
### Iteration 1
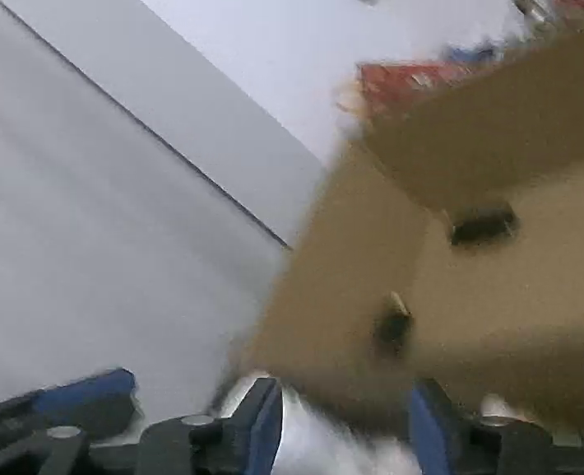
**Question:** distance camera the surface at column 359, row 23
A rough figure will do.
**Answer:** approximately 156 cm


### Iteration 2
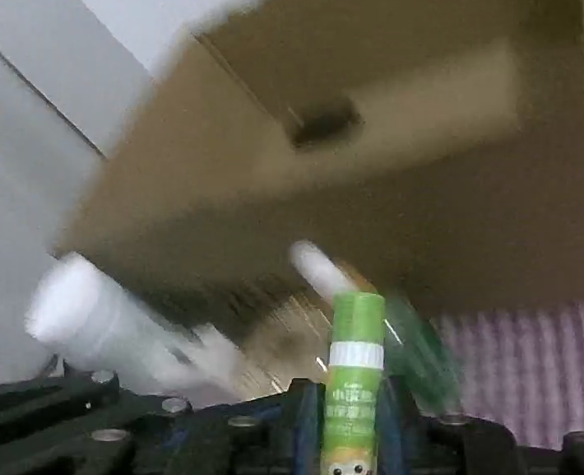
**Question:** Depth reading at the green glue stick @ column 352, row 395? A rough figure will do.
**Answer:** approximately 13 cm

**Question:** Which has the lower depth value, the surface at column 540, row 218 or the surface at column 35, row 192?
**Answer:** the surface at column 540, row 218


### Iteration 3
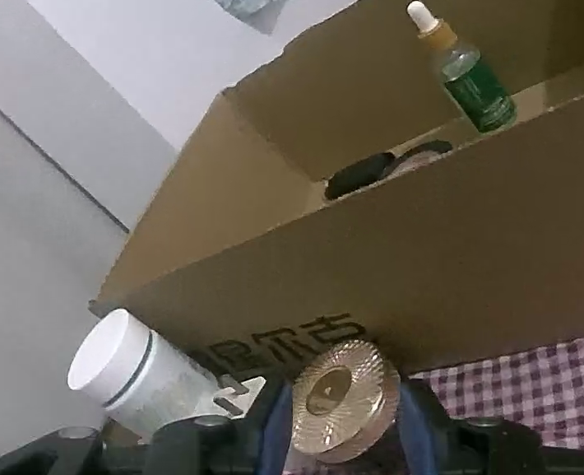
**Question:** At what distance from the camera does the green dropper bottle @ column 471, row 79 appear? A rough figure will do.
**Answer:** approximately 37 cm

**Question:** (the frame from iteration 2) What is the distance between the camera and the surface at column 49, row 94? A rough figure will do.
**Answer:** approximately 133 cm

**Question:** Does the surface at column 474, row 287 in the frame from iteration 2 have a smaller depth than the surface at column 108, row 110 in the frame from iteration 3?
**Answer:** yep

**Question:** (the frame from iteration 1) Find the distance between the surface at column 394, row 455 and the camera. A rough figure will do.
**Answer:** approximately 38 cm

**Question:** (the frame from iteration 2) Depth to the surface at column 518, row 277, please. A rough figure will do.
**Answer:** approximately 27 cm

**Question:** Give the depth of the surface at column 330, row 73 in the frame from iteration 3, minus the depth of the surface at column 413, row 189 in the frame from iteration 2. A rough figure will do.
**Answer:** 20 cm

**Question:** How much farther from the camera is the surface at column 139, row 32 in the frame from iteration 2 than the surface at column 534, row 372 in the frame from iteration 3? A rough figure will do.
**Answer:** 95 cm

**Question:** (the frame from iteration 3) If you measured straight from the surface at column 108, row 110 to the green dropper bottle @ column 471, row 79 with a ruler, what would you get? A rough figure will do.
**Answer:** approximately 99 cm

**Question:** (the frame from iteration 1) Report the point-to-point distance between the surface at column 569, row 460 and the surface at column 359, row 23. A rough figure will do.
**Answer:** approximately 159 cm

